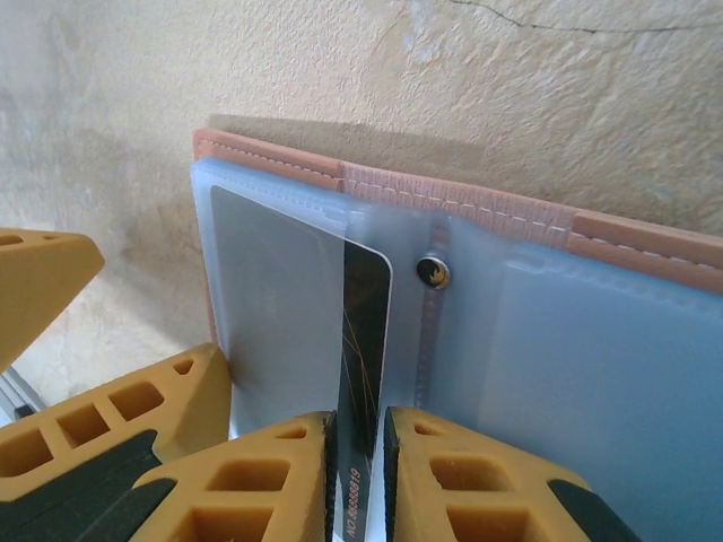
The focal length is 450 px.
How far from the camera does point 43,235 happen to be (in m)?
0.18

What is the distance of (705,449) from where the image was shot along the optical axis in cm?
6.4

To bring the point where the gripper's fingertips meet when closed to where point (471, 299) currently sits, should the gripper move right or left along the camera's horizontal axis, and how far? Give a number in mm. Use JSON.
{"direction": "right", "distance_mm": 20}

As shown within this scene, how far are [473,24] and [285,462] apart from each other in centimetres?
7.8

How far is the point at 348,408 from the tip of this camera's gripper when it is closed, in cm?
1.5

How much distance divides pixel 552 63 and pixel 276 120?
65mm

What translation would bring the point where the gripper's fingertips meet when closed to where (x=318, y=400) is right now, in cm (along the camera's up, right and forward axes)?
(-0.1, -1.1, 2.4)

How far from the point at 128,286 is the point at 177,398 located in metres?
0.11

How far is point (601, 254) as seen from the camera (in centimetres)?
6.9

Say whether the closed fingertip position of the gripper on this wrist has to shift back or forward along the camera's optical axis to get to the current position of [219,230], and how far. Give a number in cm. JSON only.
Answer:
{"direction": "forward", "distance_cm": 3.1}

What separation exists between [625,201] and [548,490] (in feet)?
0.14

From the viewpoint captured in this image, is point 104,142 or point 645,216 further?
point 104,142

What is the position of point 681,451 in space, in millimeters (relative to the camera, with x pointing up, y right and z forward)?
(-27, 49, 66)

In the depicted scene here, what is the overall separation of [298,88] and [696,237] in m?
0.08

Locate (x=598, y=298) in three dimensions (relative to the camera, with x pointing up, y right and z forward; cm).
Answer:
(-0.5, 3.7, 6.8)

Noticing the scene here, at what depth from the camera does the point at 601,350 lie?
0.07 meters

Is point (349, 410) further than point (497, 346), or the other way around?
point (349, 410)

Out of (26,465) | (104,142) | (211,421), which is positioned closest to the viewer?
(26,465)

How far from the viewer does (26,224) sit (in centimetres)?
26.1

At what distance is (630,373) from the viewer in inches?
2.66

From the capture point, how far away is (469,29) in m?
0.07

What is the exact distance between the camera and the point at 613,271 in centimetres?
6.8

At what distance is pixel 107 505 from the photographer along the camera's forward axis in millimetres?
82

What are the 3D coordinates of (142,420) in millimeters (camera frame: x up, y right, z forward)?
(-34, -48, 98)

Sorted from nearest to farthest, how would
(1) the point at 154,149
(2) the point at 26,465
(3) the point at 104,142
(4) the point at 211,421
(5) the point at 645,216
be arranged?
(5) the point at 645,216 < (2) the point at 26,465 < (4) the point at 211,421 < (1) the point at 154,149 < (3) the point at 104,142

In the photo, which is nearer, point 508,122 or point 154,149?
point 508,122

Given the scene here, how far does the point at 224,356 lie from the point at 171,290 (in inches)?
2.05
